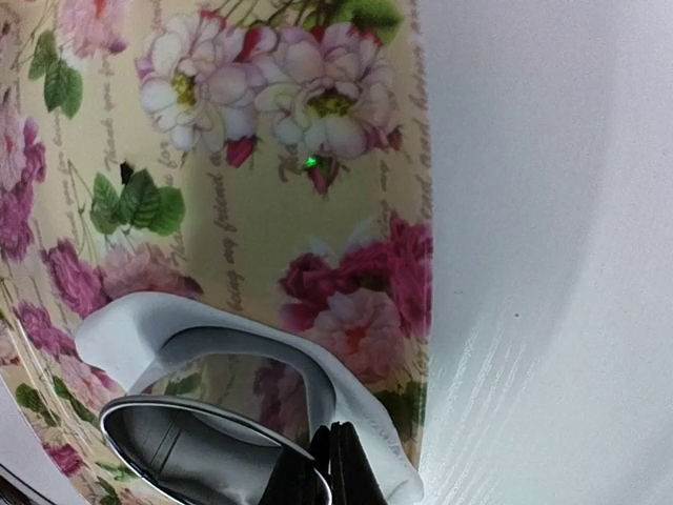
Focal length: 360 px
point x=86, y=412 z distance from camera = 14cm.
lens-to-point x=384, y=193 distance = 8cm.
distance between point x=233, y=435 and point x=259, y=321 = 4cm.
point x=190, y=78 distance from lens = 8cm.
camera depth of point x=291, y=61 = 8cm.
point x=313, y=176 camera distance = 9cm.
